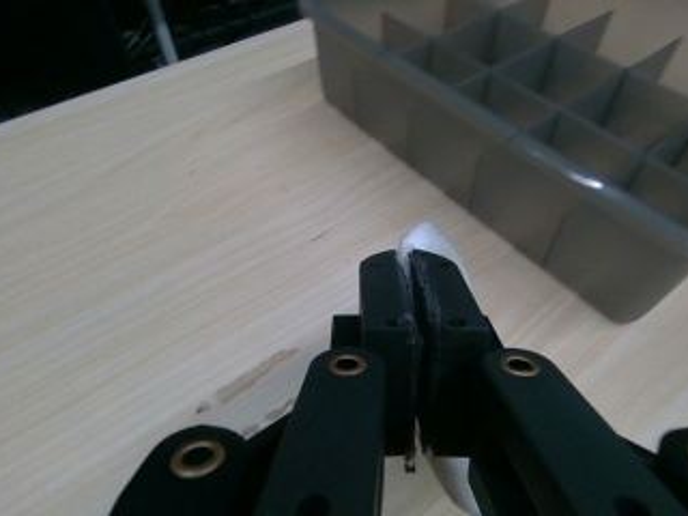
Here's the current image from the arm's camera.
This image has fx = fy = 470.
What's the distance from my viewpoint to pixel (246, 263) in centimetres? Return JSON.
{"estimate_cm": 28}
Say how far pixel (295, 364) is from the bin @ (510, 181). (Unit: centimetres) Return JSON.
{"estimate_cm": 15}
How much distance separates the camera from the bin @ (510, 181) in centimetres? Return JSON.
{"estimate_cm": 25}
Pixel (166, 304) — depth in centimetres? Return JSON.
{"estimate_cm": 27}
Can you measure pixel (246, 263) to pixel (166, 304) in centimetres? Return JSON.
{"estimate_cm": 5}
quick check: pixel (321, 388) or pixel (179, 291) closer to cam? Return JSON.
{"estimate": "pixel (321, 388)"}
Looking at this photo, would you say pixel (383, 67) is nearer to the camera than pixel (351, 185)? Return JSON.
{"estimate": true}
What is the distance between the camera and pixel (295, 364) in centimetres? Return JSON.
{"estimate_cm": 24}
